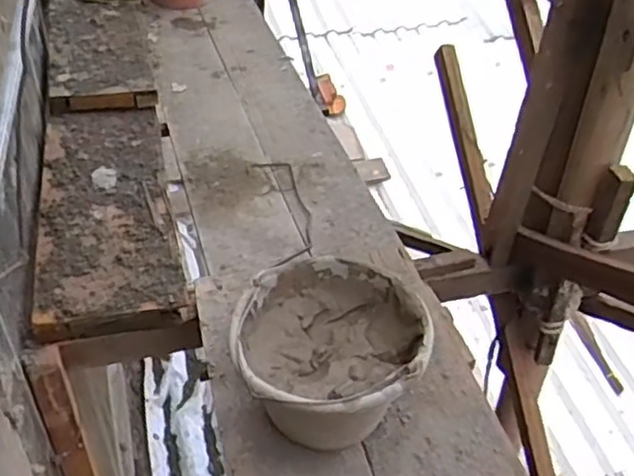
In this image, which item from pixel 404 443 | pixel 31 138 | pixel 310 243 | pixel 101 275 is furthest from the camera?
pixel 31 138

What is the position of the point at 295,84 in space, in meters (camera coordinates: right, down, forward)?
(-0.058, -0.411, 1.793)

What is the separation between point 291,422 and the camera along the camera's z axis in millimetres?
908

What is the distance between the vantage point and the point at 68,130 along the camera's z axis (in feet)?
4.976

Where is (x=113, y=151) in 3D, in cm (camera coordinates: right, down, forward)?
(-45.1, -19.1, 148.3)

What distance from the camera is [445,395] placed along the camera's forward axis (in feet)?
3.159

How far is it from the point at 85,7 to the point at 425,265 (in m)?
1.341

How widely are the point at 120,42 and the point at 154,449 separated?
1688mm

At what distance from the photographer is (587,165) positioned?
1110mm

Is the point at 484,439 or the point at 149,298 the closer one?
the point at 484,439

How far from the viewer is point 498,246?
1298mm

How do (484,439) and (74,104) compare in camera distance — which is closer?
(484,439)

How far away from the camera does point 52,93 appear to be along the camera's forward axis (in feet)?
5.073

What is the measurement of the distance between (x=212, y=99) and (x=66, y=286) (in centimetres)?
71.3

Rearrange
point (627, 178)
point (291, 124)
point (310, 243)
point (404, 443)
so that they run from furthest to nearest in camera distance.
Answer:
point (291, 124)
point (310, 243)
point (627, 178)
point (404, 443)

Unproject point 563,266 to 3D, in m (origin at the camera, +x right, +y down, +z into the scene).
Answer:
(0.434, 0.050, 1.182)

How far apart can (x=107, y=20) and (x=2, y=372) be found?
1248 mm

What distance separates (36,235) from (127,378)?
1.633 m

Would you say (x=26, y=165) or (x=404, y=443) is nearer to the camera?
(x=404, y=443)

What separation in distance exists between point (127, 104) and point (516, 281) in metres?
0.979

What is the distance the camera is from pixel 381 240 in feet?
4.267

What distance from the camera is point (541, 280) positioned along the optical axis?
1243mm

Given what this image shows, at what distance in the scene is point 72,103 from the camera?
1.552 metres
